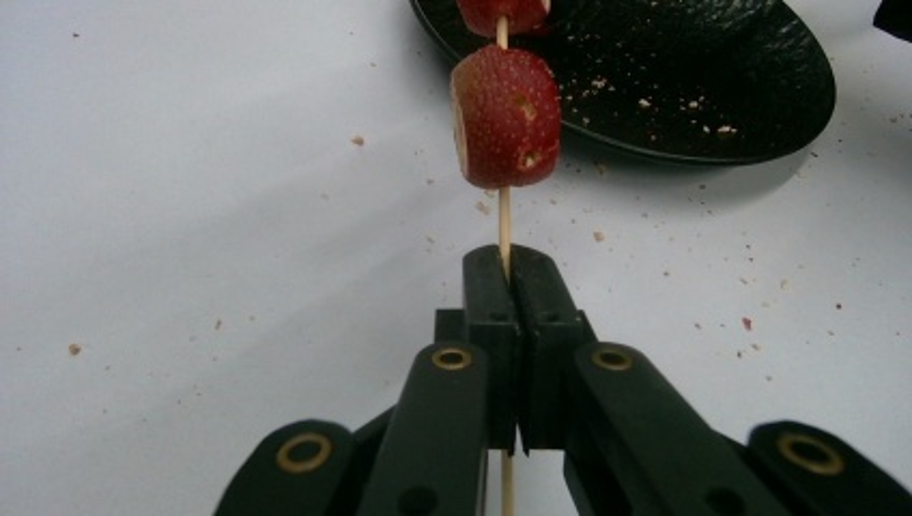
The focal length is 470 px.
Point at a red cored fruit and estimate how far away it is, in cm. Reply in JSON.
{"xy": [502, 80], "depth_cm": 7.9}
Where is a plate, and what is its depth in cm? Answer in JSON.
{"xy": [695, 78], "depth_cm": 22.2}
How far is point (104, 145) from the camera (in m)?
0.158
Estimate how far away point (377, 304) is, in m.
0.143
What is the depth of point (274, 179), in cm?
16.1
